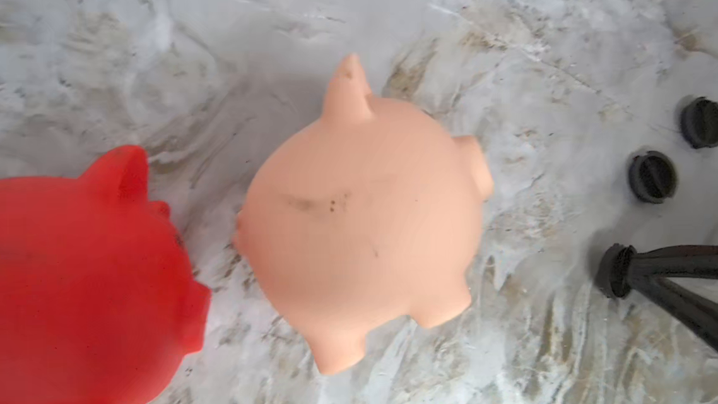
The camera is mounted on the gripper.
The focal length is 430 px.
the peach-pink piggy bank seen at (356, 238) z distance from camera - 16.8 centimeters
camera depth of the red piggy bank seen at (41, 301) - 14.4 centimeters
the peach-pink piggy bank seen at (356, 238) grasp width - 10.8 centimeters
